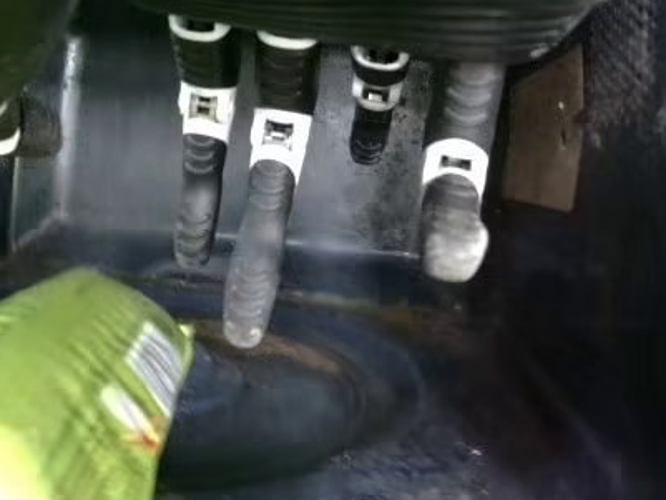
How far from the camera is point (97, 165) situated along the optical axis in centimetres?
40.9

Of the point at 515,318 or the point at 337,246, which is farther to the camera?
the point at 337,246

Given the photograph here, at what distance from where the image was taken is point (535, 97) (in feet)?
0.810

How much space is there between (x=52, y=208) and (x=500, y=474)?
361 millimetres

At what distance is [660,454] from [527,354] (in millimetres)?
123

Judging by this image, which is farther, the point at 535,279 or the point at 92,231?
the point at 92,231

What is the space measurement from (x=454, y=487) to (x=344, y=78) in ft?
0.962

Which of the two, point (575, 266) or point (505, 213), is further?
point (505, 213)

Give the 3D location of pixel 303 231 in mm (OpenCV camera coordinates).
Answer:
(-20, -12, 413)

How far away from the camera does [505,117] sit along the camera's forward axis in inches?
12.12

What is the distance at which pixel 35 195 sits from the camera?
0.401 metres

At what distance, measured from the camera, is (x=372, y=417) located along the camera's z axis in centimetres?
21.6

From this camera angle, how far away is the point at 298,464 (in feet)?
0.570

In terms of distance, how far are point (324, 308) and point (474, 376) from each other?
0.439 ft

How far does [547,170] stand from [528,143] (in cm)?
3.4

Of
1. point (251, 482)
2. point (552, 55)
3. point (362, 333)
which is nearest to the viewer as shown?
point (251, 482)

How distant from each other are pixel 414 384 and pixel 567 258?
0.089 metres

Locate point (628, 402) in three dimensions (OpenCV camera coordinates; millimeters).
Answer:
(71, 39, 135)

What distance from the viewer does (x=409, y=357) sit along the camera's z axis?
11.42 inches

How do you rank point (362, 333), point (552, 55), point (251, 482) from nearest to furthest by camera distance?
point (251, 482), point (552, 55), point (362, 333)

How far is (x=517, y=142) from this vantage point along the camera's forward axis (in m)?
0.278

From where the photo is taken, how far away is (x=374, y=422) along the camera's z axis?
21.2 centimetres

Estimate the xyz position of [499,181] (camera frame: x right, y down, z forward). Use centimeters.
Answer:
(8.7, -3.5, 31.2)
